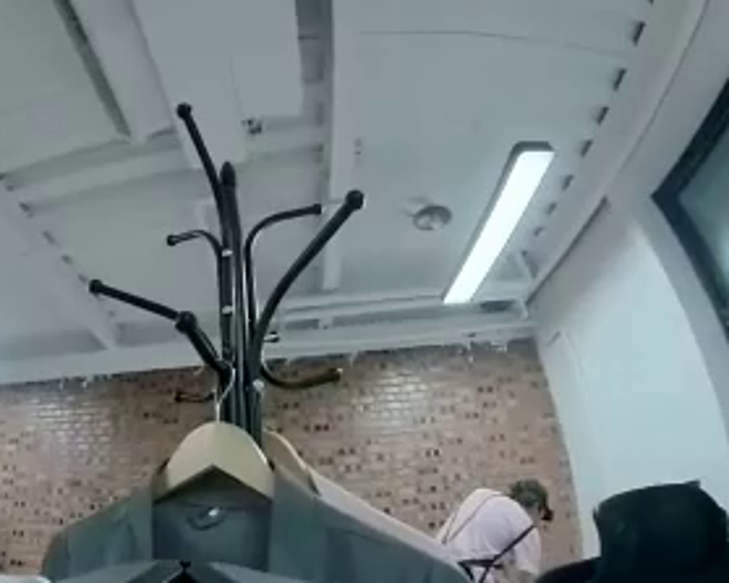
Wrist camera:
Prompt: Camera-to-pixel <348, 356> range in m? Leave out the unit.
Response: 3.10

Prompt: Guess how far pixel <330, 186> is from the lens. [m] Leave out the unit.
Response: 2.05

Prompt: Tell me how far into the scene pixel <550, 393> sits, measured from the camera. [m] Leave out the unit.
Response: 3.20

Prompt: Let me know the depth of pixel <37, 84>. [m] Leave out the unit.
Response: 1.28

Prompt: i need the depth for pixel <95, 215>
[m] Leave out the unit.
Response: 1.98

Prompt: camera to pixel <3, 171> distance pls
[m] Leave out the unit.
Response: 1.49

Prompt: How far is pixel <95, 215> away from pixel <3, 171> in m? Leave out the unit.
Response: 0.60

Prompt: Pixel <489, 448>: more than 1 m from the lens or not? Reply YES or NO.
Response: YES

